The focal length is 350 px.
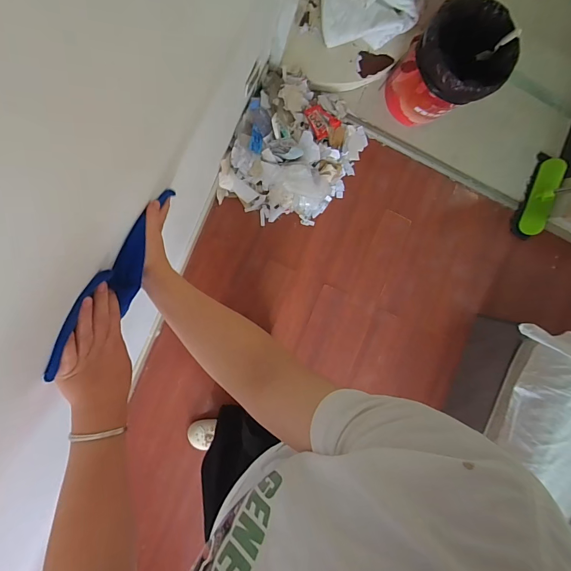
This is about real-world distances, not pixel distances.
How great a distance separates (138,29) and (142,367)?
115.0 cm

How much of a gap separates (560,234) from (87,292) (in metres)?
2.068

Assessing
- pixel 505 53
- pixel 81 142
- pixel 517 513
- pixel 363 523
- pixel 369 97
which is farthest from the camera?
pixel 369 97

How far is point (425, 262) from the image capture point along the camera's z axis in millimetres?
1490

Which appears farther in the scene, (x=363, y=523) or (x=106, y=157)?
(x=106, y=157)

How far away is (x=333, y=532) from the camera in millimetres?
234

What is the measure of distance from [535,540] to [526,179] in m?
1.818

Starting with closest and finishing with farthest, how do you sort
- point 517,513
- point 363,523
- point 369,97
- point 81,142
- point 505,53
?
point 517,513 < point 363,523 < point 81,142 < point 505,53 < point 369,97

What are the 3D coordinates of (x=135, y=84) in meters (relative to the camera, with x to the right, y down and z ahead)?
(-0.209, -0.280, 0.467)

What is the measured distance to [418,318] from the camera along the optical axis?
4.844 feet

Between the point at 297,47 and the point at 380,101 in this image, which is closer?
the point at 297,47

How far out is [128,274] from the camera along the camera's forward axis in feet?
1.566

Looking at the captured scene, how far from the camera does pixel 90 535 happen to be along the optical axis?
0.352 m

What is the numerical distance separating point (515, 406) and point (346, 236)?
35.01 inches

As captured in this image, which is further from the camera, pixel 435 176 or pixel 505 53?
pixel 435 176

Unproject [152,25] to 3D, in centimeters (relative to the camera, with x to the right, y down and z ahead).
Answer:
(-17.7, -34.7, 44.2)

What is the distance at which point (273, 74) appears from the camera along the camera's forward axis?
1.272m

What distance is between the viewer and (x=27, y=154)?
16.73 inches

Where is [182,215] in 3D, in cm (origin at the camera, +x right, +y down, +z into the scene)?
(-35.9, -24.7, 120.0)

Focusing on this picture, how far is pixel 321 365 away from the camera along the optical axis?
4.743 feet

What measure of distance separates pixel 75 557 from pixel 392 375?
1335 millimetres

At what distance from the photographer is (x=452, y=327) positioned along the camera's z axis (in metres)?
1.425

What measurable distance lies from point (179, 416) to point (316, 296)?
27.76 inches
